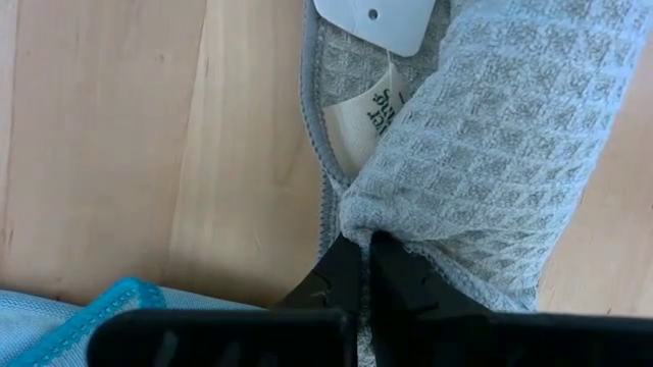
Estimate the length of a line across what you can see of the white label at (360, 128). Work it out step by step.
True size ≈ 2.6 cm
Edge pixels: (331, 147), (405, 99)
Size in pixels = sqrt((405 - 331)^2 + (147 - 99)^2) = 88 px
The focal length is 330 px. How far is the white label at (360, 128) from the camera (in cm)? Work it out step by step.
Depth = focal length * true size / size in pixels = 330 * 2.6 / 88 = 9.8 cm
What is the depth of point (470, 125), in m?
0.085
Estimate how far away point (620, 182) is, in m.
0.114
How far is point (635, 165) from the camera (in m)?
0.113
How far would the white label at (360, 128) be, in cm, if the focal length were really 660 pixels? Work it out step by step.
Depth = focal length * true size / size in pixels = 660 * 2.6 / 88 = 19.5 cm
